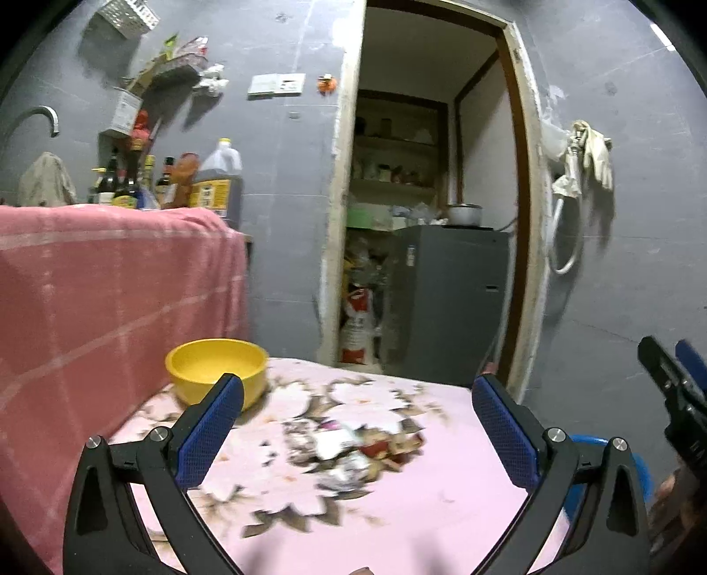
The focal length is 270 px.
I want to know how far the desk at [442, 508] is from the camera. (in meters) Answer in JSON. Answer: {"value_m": 0.174}
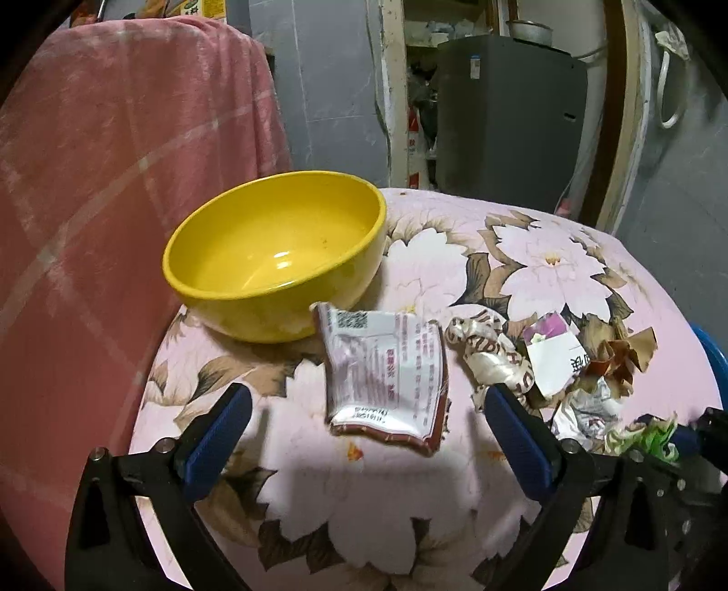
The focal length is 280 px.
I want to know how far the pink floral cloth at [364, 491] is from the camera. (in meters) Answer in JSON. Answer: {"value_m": 0.104}
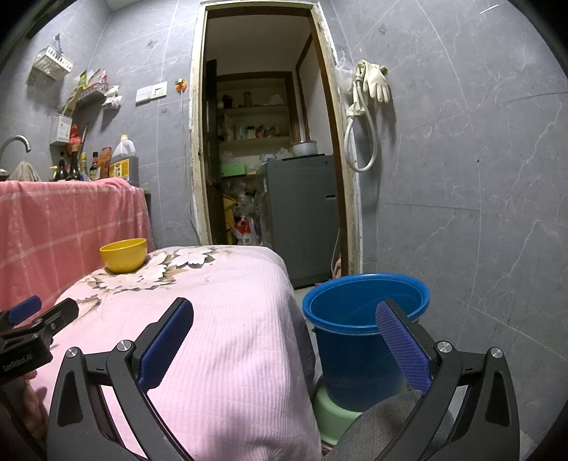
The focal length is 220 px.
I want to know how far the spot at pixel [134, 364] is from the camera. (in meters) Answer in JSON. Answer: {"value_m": 0.057}
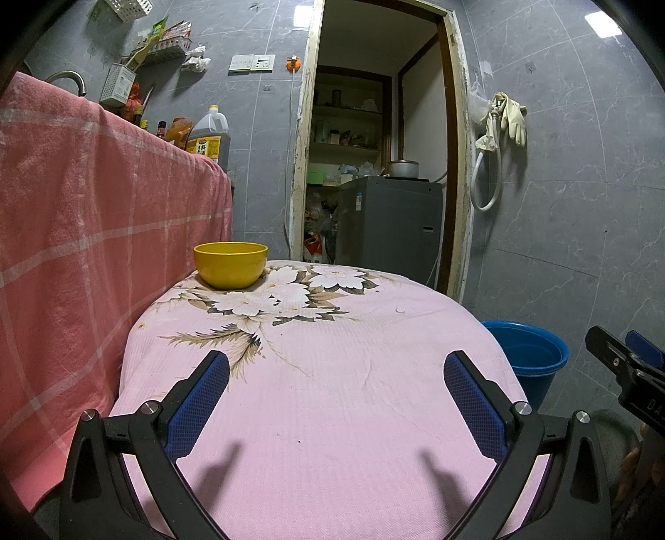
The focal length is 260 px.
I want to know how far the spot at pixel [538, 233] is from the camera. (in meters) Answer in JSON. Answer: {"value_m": 0.703}
